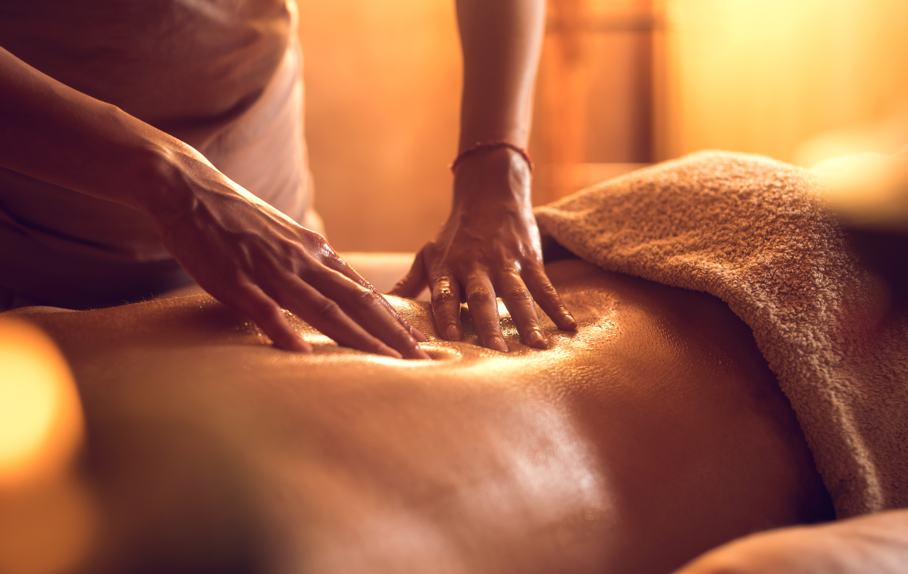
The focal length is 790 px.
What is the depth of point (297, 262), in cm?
47.1
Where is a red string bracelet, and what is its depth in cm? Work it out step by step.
Position in the image: (489, 149)
Opposite edges: (457, 154), (526, 150)
Apparent span = √((526 − 457)² + (154 − 150)²) = 69 px
Physical span ≈ 6.0 cm
Depth = focal length × physical span ÷ apparent span = 790 × 6.0 ÷ 69 = 68.7 cm
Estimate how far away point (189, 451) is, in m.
0.357
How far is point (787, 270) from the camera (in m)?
0.487
